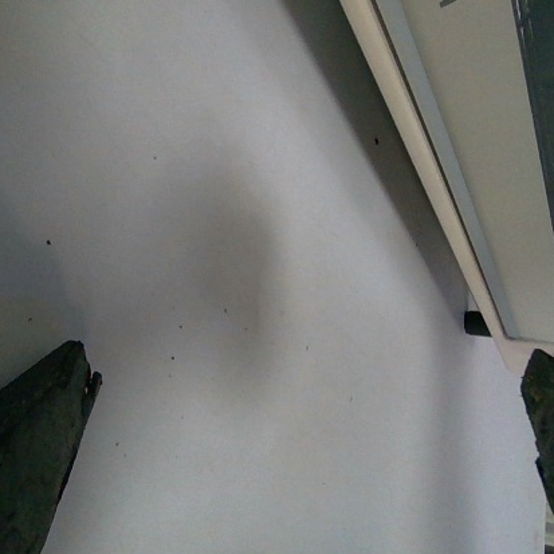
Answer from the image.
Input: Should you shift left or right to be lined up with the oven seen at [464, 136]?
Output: right
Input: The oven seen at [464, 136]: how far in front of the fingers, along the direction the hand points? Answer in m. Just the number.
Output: 0.103
